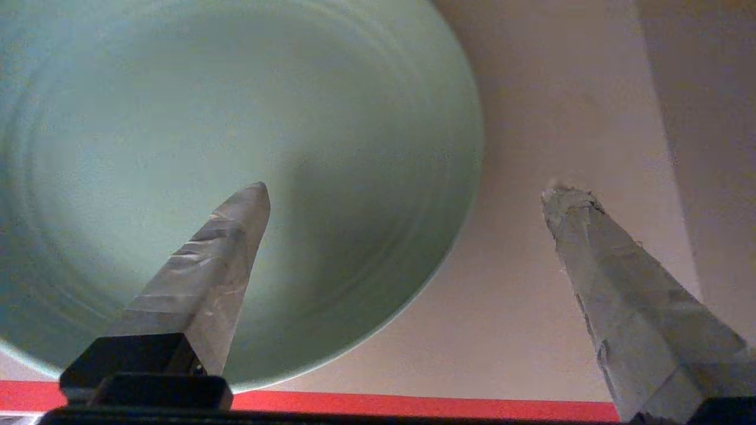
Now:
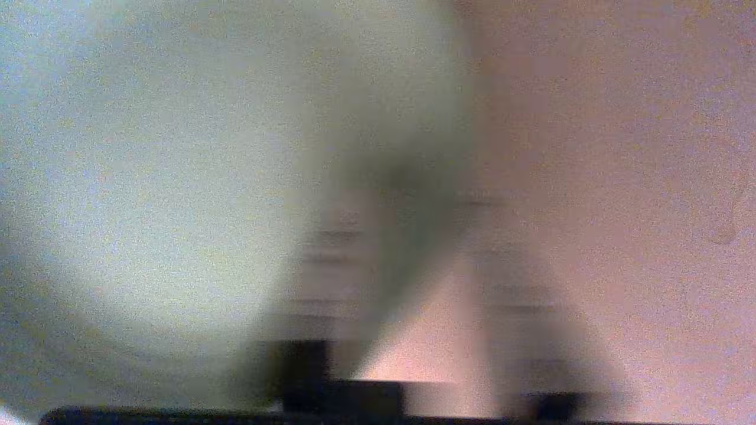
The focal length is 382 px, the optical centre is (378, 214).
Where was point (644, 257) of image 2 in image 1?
[520, 259]
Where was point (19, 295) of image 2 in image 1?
out of view
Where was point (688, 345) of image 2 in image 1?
[546, 330]
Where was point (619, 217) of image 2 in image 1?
[505, 227]
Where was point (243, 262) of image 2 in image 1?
[183, 223]
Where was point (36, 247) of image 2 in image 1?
out of view
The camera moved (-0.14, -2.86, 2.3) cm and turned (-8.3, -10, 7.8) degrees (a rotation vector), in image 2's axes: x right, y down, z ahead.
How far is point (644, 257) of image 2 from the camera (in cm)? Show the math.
Same point in image 1: (520, 259)
Lens distortion: small
With the camera's turn undone = (520, 259) rotated by (8.3, 10, -7.8) degrees = (603, 179)
Disparity in y = 179 − 257 = -78 px
Pixels from centre = 179 − 214 = -35 px
Depth = (focal length × move down − pixels from centre × move ahead) / disparity = (382 × (-2.86) − (-35) × 2.3) / (-78) = (-1092.52 − (-80.5)) / (-78) = -1012.02 / (-78) = 13.0 cm
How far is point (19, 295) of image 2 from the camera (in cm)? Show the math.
Same point in image 1: out of view, so can't triangulate
Depth by eye ≈ 14.2 cm
